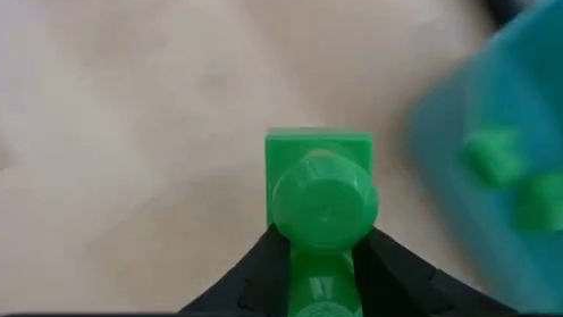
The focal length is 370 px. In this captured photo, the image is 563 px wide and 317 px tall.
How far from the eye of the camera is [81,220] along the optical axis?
0.571ft

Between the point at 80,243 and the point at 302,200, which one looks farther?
the point at 80,243

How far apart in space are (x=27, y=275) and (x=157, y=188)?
0.226 ft

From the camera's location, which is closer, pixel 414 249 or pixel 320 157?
pixel 320 157

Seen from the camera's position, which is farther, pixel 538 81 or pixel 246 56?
pixel 538 81

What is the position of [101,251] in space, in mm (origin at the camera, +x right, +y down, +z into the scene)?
(-87, 45, 175)

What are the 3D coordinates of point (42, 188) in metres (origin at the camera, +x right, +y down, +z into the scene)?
(-0.113, 0.014, 0.171)

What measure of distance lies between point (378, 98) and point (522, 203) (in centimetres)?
11.9

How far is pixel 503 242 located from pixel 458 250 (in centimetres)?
4.4

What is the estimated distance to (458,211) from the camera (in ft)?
0.709

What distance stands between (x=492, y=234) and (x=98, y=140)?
0.695 feet

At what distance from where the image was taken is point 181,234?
0.611ft

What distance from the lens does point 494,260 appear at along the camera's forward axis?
211 millimetres

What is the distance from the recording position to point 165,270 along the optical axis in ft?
0.596

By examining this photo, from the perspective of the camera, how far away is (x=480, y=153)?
0.562 ft

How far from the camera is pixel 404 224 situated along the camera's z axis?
225 millimetres

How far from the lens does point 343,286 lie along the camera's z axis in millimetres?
93

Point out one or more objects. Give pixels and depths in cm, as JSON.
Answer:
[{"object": "green block", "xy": [319, 201], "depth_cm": 8.8}, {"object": "teal bin", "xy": [554, 139], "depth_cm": 26.8}]
